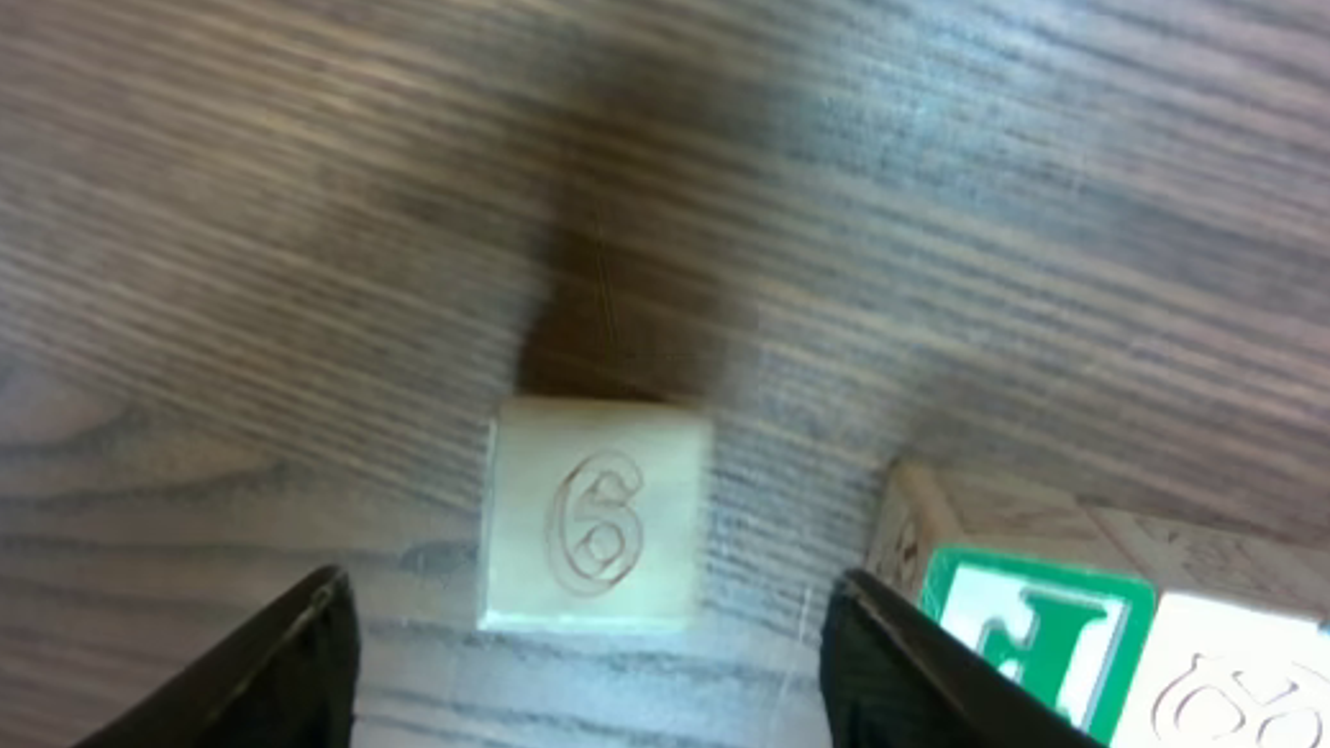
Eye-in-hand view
### For the block at (598, 475), is its width over 0.062 meters? (yes/no)
no

